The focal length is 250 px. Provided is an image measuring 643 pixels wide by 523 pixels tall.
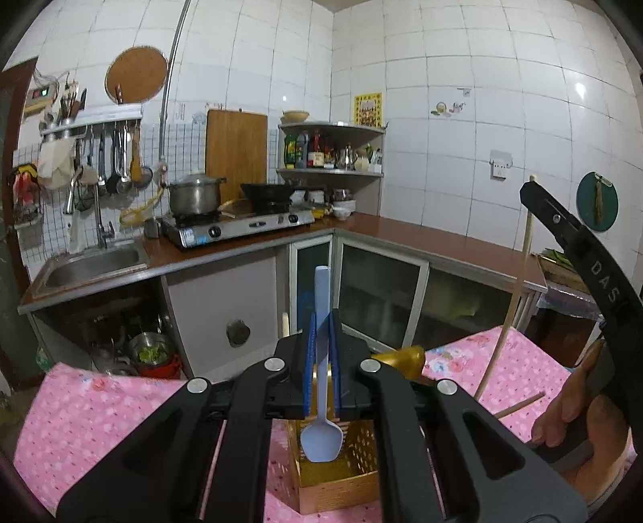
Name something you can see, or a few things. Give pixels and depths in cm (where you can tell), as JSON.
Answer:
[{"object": "pink tablecloth", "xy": [101, 423]}, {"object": "kitchen counter", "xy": [422, 241], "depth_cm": 115.7}]

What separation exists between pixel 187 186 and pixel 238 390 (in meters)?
1.03

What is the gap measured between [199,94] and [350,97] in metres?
1.16

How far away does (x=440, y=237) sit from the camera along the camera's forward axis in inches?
51.08

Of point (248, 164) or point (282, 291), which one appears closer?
point (282, 291)

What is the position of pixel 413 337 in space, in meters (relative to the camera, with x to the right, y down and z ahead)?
(0.460, 0.403, 1.138)

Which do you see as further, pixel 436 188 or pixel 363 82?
pixel 363 82

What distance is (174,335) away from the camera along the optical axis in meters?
0.84

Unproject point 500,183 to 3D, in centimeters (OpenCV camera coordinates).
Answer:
(105.8, -43.3, 114.0)

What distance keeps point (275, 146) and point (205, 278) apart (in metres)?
1.08

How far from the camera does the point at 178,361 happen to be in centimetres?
88.6

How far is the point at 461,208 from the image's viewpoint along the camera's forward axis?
1353mm

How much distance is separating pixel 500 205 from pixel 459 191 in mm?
279

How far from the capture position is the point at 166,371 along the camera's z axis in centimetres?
83.6

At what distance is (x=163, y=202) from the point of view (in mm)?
1123

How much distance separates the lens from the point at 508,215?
1146mm

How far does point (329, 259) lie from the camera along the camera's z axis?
1.39 meters

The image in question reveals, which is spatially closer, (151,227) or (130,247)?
(130,247)
